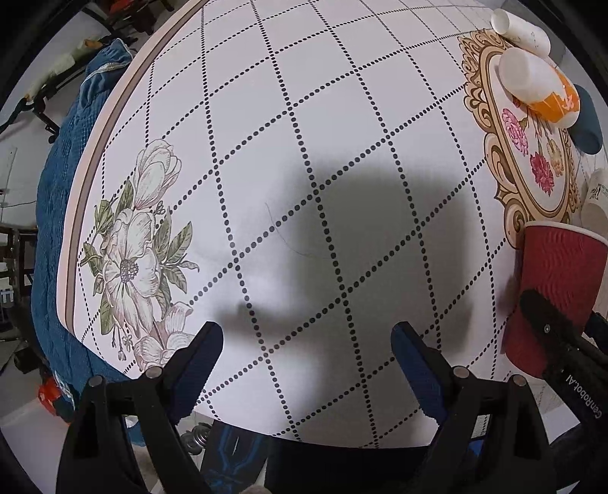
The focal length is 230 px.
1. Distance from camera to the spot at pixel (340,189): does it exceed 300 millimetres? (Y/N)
N.
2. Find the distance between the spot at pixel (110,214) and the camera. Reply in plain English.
The distance from the camera to the spot at pixel (110,214) comes out to 140 millimetres.
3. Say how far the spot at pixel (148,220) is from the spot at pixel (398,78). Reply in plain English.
Straight-line distance, the spot at pixel (148,220) to the spot at pixel (398,78): 219 millimetres.
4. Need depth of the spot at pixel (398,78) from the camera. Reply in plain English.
The distance from the camera to the spot at pixel (398,78) is 132 millimetres.
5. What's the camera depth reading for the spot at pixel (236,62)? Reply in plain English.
The spot at pixel (236,62) is at a depth of 134 millimetres.
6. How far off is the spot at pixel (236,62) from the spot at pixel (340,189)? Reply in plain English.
The vector from the spot at pixel (340,189) to the spot at pixel (236,62) has a length of 141 millimetres.
